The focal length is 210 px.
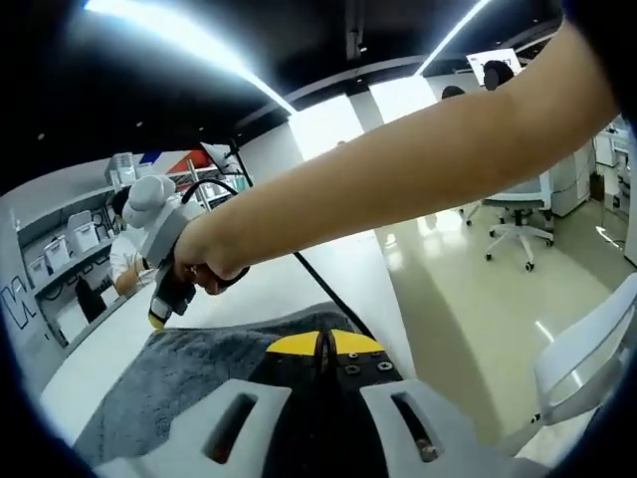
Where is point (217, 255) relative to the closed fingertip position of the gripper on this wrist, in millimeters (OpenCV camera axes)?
(-75, -38, 18)

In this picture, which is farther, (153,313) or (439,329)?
(439,329)

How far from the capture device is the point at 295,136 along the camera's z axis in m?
4.696

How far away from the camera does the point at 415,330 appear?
90.0 cm

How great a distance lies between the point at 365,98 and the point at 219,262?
529.2 centimetres

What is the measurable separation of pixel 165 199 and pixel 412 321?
111.5 centimetres

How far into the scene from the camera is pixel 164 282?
16.7 cm

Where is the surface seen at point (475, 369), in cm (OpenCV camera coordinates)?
(61.7, 53.0, 55.4)

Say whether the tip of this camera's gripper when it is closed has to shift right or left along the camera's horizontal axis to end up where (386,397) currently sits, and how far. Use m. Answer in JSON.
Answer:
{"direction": "right", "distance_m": 0.023}

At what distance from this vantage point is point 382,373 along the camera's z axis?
0.220 ft

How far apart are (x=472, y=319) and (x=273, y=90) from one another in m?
4.303

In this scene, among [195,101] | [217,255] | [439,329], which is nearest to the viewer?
[217,255]

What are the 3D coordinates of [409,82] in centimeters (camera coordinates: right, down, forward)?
(210.9, -378.2, 373.1)

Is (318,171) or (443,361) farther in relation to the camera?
(443,361)

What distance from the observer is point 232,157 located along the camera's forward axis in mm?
1729

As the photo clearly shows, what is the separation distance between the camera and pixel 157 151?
2693 millimetres

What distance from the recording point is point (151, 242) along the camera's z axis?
15.2 centimetres

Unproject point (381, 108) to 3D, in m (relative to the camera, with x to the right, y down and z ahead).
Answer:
(1.399, -3.078, 4.147)

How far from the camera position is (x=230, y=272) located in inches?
6.01

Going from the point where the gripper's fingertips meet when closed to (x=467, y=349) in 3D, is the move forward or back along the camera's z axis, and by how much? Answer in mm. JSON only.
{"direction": "forward", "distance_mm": 534}

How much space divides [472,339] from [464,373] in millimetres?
181

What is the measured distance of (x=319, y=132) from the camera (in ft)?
15.093

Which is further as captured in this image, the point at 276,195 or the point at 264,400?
the point at 276,195

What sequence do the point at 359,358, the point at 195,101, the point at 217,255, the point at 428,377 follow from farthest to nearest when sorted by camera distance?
the point at 195,101, the point at 428,377, the point at 217,255, the point at 359,358

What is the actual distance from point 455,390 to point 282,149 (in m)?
5.358

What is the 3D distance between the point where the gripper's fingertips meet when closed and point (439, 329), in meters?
0.987
